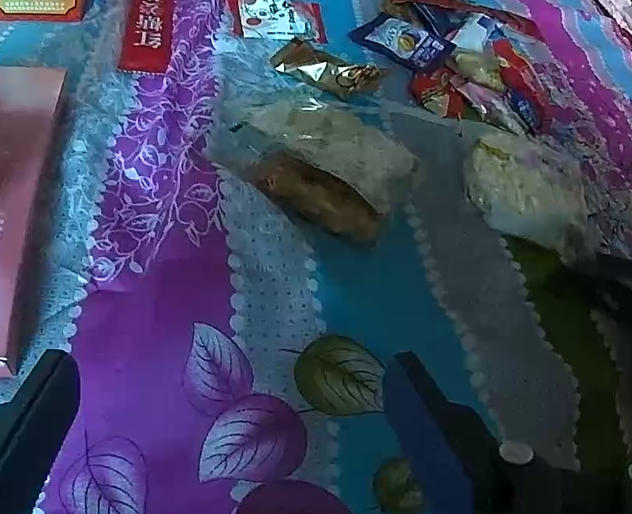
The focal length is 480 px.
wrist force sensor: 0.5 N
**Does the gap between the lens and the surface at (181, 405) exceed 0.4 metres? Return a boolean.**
false

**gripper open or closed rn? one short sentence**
The gripper is open.

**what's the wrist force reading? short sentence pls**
The wrist force sensor reads 0.5 N.

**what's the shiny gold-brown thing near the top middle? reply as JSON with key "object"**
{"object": "small wrapped packet"}

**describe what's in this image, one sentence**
A dark two-jawed gripper is over a colorful leaf-and-flower patterned cloth with assorted small packets, clear plastic bags and a pinkish box-like object on it.

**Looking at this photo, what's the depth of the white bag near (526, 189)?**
Along the camera's viewing axis, the white bag near (526, 189) is 0.263 metres out.

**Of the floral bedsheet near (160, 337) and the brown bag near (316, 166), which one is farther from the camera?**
Of the brown bag near (316, 166) and the floral bedsheet near (160, 337), the more remote from the camera is the brown bag.

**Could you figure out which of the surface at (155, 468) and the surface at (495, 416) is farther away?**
In terms of distance to the camera, between the surface at (155, 468) and the surface at (495, 416) the larger belongs to the surface at (495, 416).

